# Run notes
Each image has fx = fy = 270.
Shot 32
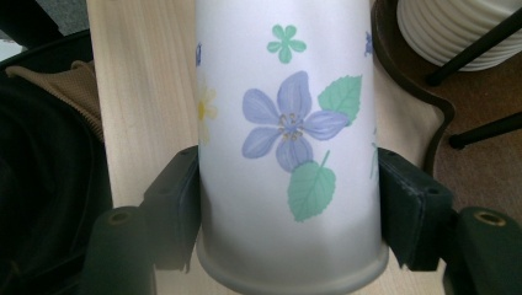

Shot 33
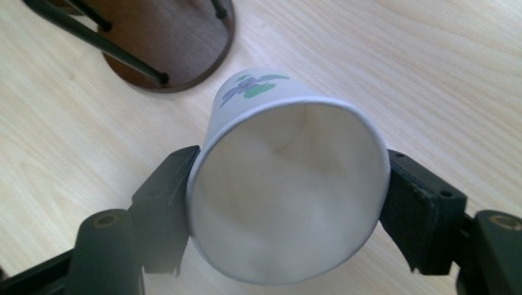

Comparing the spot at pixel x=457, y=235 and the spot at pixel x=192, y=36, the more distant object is the spot at pixel x=192, y=36.
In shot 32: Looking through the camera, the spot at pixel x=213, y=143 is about 0.063 metres away.
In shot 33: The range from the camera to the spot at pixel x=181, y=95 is 0.206 metres.
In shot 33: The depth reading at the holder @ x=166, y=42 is 0.198 metres.
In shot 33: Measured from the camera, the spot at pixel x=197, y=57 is 0.195 metres away.
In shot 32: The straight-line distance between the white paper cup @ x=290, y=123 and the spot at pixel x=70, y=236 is 0.233 metres.
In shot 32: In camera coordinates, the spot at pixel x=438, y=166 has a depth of 0.144 metres.
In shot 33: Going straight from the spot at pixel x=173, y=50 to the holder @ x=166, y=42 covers 0.009 metres.
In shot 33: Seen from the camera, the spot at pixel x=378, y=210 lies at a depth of 0.086 metres.
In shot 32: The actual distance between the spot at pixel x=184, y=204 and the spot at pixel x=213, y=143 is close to 0.016 metres.
